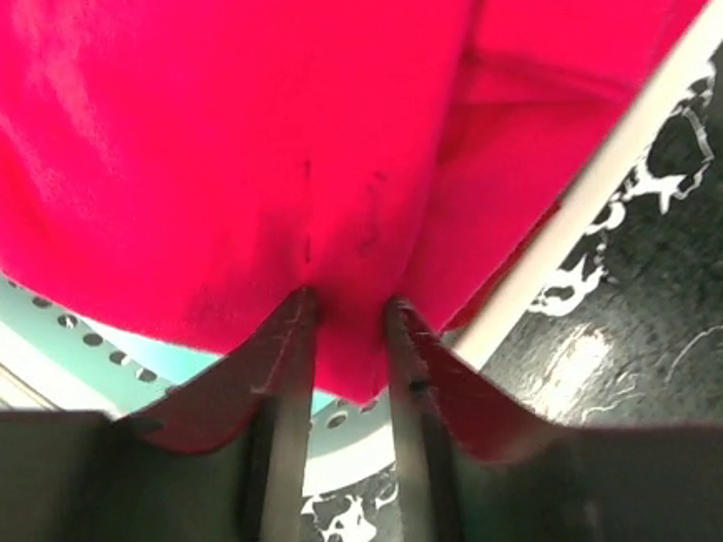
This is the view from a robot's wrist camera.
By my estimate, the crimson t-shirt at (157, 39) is 12 cm from the camera.
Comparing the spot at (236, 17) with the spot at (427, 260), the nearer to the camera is the spot at (236, 17).
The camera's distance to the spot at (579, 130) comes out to 13 cm.
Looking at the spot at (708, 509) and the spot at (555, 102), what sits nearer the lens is the spot at (708, 509).
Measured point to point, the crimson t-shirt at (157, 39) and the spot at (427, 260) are 7 cm apart.
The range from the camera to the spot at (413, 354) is 10 cm.
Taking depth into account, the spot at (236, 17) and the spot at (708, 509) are 11 cm apart.
